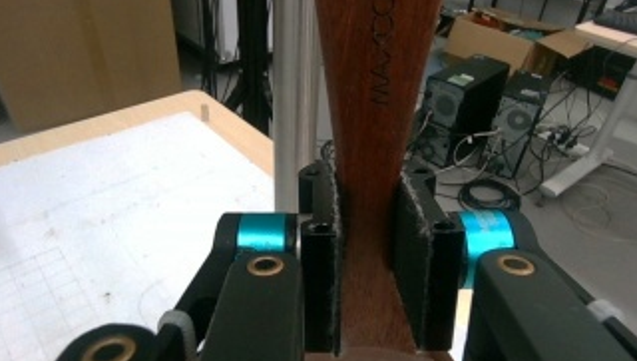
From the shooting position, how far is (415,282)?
82 mm

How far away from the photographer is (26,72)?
174.5 cm

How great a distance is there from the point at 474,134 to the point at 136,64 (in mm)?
1507

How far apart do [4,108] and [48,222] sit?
6.051ft

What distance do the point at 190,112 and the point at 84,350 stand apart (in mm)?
720

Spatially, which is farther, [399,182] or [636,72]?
[636,72]

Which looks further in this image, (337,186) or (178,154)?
(178,154)

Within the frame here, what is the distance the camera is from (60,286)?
1.431 feet

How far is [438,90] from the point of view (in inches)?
65.86

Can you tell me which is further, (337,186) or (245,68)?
(245,68)

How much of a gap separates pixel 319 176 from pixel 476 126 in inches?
70.80

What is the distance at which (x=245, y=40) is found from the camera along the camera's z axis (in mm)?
1510

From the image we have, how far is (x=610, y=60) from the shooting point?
2472 mm

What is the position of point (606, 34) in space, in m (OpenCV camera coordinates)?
(0.847, -0.428, 1.266)

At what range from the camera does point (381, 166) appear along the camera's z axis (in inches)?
3.44

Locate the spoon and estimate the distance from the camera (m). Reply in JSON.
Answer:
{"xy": [375, 92], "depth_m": 0.078}

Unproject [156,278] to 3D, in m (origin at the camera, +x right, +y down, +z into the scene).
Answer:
(-0.169, 0.102, 0.450)

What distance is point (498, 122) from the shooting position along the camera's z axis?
1.662 m
